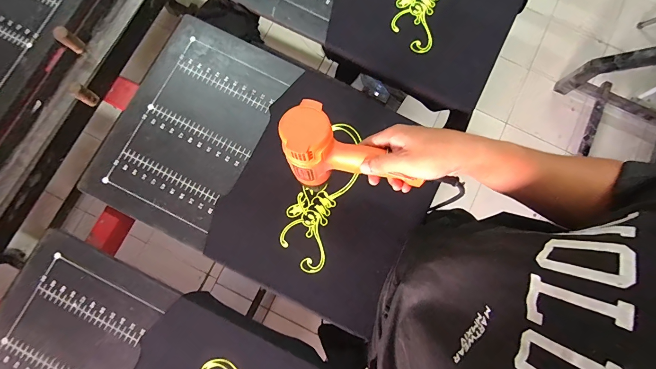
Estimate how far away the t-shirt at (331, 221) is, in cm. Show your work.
Endpoints: (380, 104), (280, 294)
True span ~ 39.4 cm
Span in pixels = sqrt((380 - 280)**2 + (294 - 104)**2) = 215 px
Focal length ~ 320 px
Distance = focal length * true span / span in pixels = 320 * 39.4 / 215 = 58.6 cm
